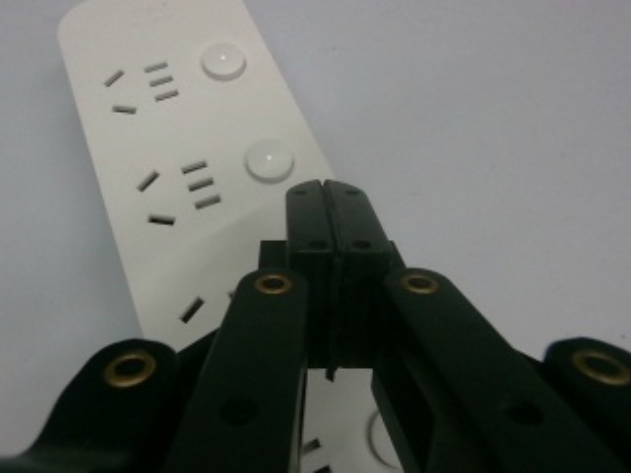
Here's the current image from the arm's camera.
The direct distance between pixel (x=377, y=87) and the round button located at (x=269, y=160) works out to 8.3 cm.
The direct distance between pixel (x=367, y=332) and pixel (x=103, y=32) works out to 13.7 cm.
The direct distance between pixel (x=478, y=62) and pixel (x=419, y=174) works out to 6.9 cm.
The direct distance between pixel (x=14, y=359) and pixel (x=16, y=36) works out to 14.4 cm.
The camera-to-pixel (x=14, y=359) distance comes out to 13.1 cm.
